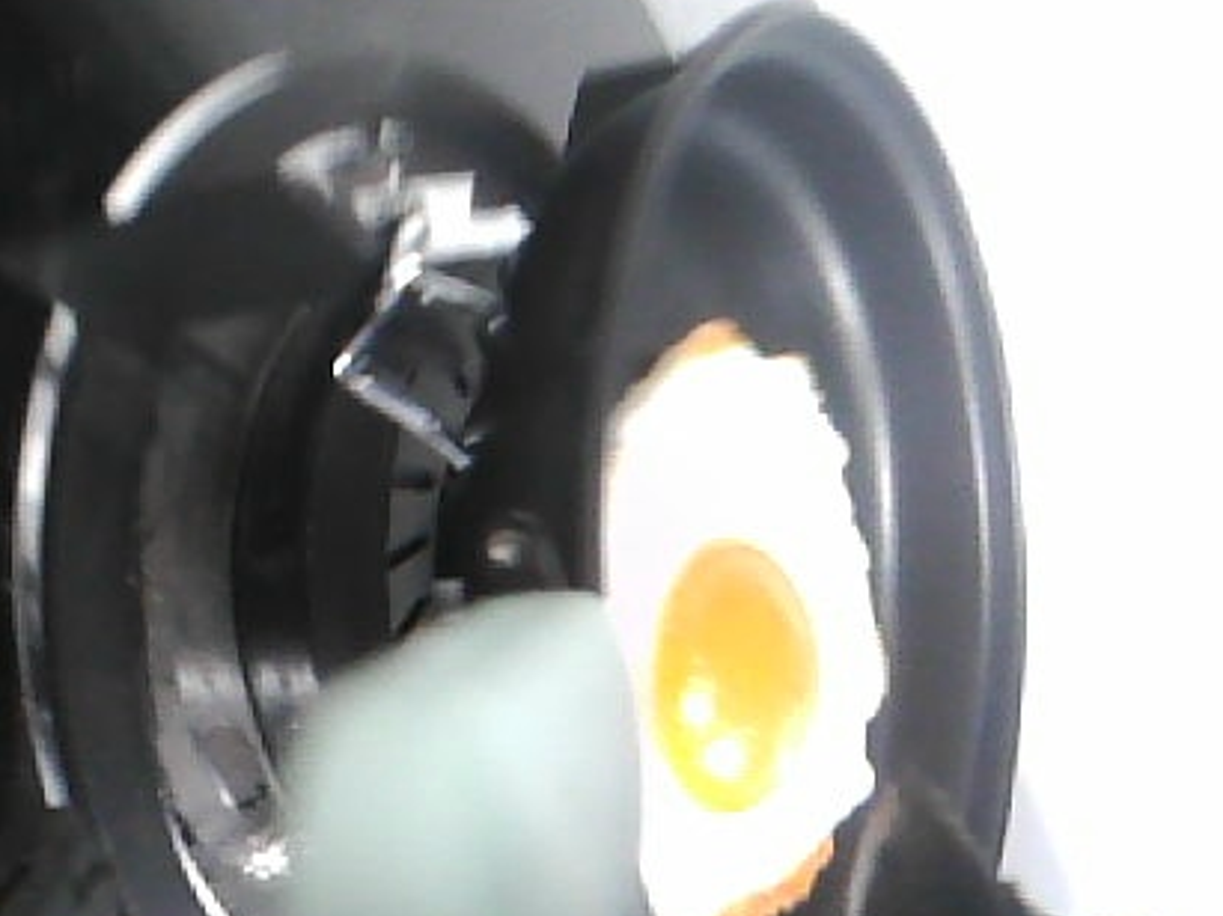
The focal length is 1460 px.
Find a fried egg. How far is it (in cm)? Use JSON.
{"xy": [736, 563], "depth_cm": 21.8}
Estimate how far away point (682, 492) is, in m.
0.206
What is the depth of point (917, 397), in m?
0.272
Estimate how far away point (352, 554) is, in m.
0.205
